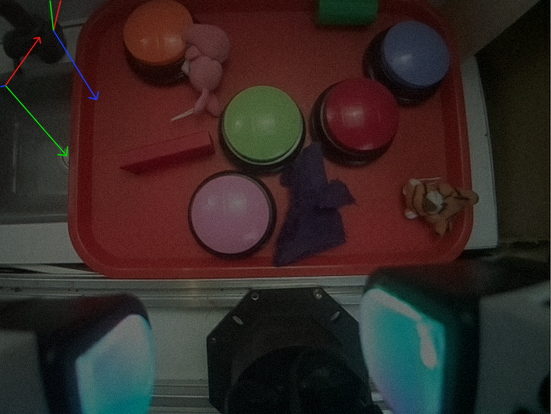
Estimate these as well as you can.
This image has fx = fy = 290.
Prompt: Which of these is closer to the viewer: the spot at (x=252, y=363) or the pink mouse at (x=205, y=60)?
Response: the spot at (x=252, y=363)

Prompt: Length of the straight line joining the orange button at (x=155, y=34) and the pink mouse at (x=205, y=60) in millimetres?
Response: 52 mm

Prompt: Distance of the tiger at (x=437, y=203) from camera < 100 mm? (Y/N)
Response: N

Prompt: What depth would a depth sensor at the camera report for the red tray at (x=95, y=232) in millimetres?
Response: 283 mm

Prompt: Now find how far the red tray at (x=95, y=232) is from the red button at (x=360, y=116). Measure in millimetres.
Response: 285 mm

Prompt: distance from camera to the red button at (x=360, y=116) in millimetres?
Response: 262 mm

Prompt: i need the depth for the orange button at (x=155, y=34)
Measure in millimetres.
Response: 255 mm

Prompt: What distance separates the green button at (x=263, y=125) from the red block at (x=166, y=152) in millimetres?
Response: 92 mm

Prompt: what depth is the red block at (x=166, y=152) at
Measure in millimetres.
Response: 261 mm

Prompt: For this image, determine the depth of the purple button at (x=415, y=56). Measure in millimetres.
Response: 267 mm

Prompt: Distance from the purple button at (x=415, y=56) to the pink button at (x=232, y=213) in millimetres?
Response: 235 mm

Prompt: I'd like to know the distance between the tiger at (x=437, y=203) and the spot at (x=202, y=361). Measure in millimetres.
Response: 278 mm

